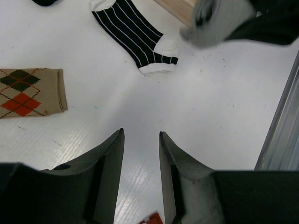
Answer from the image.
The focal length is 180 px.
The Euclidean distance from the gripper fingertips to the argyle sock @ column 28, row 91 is 9.4 in.
